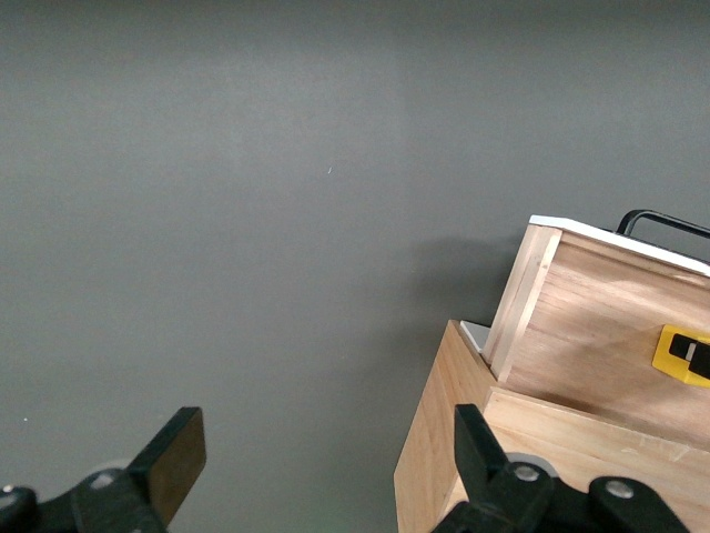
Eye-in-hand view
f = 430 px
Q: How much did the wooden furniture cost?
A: I can't tell from the photo.
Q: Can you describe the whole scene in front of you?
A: A light wooden piece of furniture with a white top edge, a curved black handle and a yellow and black item on its front stands at the right. Behind it is a plain grey surface that fills most of the view. My two black gripper fingers reach in from the bottom of the picture.
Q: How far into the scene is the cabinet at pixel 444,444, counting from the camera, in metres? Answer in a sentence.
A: Relative to the camera, the cabinet at pixel 444,444 sits at a depth of 0.46 m.
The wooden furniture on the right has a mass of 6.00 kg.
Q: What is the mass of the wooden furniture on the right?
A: 6.00 kg
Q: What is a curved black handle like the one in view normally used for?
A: It is normally gripped by hand to pull, lift or open the thing it's attached to.
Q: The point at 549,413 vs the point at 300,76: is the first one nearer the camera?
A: Yes.
